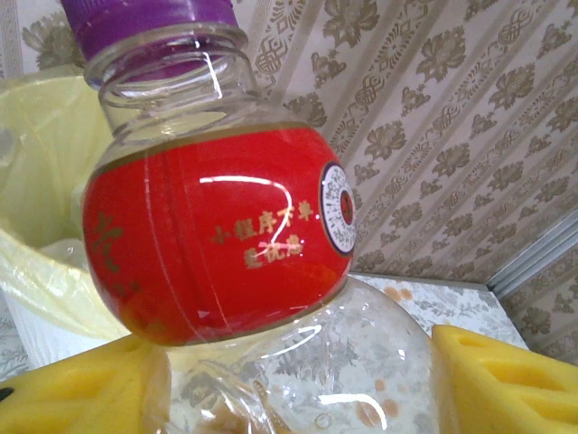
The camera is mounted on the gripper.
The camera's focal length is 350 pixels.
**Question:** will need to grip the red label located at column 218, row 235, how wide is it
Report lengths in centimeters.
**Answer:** 4.0 cm.

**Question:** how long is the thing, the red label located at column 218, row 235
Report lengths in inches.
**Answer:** 2.3 in.

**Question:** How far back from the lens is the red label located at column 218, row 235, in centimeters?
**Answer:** 6.5 cm.

